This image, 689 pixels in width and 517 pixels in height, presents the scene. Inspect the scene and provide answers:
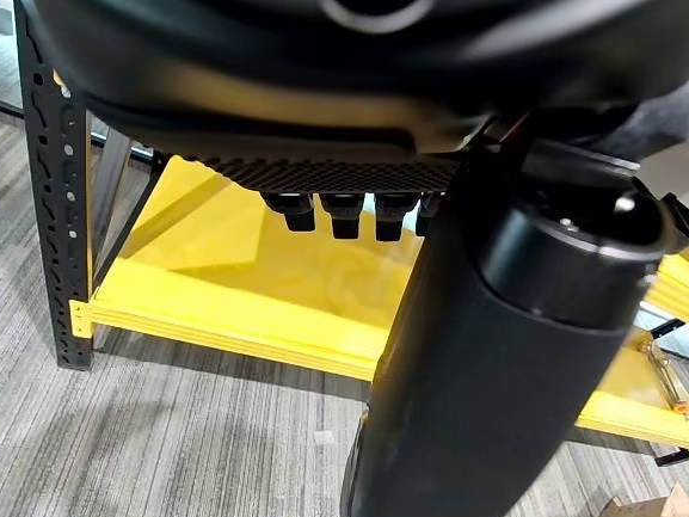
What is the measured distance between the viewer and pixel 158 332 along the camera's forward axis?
1.839 ft

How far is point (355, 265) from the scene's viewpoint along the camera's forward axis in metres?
0.804

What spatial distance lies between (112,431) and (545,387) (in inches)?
27.93

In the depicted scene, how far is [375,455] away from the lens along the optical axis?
0.095 meters

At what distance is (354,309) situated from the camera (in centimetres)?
72.3

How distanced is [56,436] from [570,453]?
1217 millimetres

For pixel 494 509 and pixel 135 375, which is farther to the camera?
pixel 135 375

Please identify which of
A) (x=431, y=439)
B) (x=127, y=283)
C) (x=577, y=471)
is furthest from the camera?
(x=577, y=471)

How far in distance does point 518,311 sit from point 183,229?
2.209 ft

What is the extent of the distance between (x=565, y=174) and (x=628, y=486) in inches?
57.72

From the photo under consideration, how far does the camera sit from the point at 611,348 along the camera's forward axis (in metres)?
0.063

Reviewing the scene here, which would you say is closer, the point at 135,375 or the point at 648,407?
the point at 135,375

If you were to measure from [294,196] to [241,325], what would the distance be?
506mm

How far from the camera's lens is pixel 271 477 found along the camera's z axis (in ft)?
2.129

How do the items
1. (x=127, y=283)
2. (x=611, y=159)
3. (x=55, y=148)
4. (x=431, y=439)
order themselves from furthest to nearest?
(x=127, y=283) > (x=55, y=148) > (x=431, y=439) > (x=611, y=159)

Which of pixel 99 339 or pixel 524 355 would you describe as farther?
pixel 99 339

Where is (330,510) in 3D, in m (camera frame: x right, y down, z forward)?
(-0.026, 0.456, 0.654)

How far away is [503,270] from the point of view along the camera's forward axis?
6.0 cm

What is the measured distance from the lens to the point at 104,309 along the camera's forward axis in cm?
52.1

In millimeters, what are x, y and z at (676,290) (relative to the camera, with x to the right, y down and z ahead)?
(524, 51, 534)

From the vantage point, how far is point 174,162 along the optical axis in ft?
2.428

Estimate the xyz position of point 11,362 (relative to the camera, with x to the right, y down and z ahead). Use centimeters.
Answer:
(-51.8, 16.2, 59.5)

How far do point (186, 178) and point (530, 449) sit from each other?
768 mm
